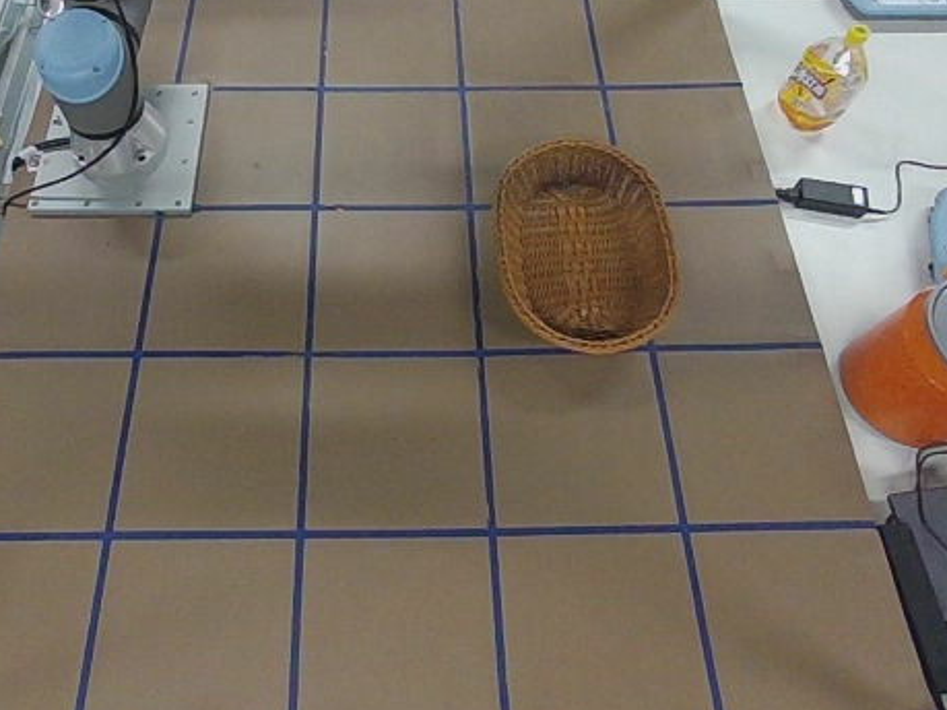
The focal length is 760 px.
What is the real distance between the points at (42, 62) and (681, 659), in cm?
108.6
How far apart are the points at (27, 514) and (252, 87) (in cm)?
73.3
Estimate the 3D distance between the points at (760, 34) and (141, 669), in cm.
145.7
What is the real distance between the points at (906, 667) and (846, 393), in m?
0.360
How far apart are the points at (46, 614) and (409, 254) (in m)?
0.654
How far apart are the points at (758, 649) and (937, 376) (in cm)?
39.6
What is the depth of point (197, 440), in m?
1.004
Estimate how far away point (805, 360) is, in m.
1.053
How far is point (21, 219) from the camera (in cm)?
117.4
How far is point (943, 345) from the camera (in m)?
0.928
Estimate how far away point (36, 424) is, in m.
1.015
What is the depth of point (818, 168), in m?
1.304
